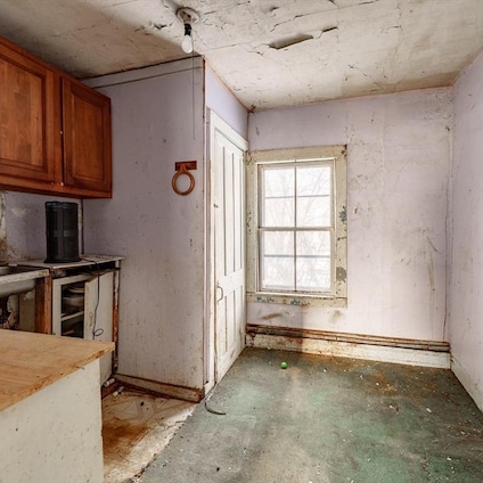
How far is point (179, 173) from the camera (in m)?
2.268
